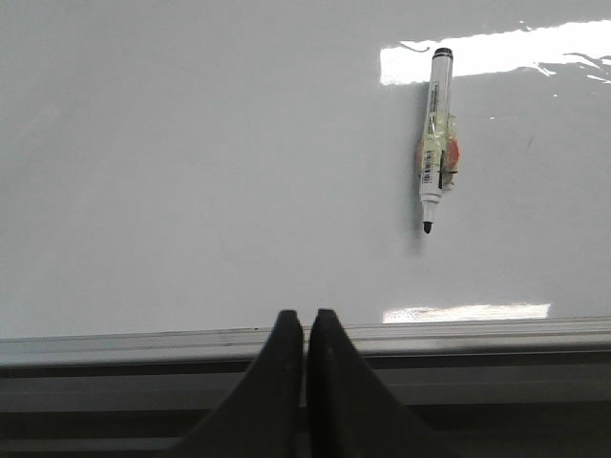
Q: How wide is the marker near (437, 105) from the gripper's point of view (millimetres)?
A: The marker near (437, 105): about 16 millimetres.
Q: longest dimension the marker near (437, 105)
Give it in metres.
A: I make the marker near (437, 105) about 0.14 metres.
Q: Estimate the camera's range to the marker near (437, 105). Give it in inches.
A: I'd estimate 13 inches.
